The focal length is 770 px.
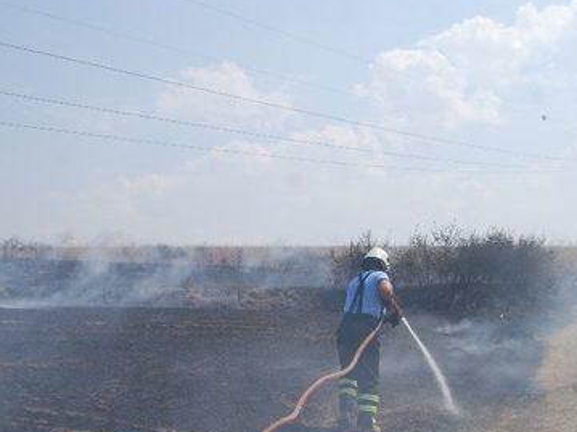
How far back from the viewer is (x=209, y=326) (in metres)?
19.3

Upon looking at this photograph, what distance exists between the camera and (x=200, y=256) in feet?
163

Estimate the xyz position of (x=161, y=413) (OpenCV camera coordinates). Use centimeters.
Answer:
(-150, 235, 898)

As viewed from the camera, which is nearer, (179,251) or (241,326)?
(241,326)

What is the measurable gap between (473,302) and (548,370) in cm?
1152

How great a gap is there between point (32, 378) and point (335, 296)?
17.1 metres

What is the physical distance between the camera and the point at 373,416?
8652mm

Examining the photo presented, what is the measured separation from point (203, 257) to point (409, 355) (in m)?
33.2

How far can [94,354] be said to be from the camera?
13.8 meters

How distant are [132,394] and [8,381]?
202cm

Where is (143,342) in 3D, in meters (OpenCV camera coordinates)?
(-2.98, 2.62, 15.65)

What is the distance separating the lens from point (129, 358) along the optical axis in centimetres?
1329

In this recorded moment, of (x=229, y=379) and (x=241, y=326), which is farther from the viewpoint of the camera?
(x=241, y=326)

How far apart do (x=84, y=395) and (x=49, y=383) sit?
3.61ft

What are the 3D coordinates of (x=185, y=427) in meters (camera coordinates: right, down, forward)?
(-1.13, 2.34, 8.34)

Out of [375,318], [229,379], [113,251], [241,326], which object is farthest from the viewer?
[113,251]

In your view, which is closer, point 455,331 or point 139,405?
point 139,405

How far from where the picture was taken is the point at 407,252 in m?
27.3

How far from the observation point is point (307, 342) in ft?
53.7

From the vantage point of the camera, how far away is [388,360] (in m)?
14.3

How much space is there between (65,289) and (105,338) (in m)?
14.9

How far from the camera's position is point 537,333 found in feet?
64.4

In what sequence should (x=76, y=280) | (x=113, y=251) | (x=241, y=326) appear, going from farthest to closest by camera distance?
(x=113, y=251) > (x=76, y=280) > (x=241, y=326)
